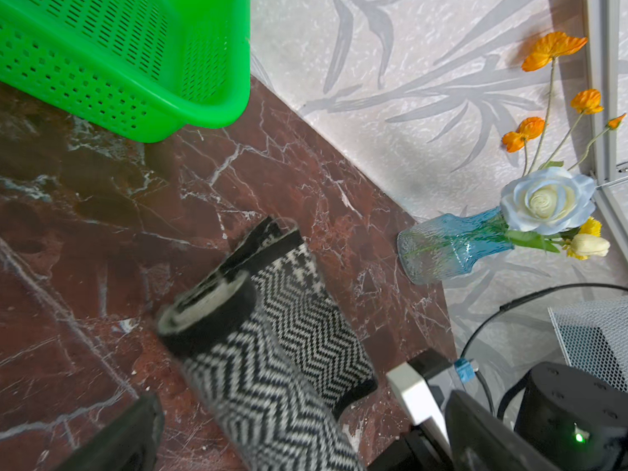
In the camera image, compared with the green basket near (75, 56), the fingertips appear lower.
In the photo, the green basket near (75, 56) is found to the left of the gripper.
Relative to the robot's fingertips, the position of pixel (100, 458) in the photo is lower.
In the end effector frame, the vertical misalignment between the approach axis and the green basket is 4 inches up.
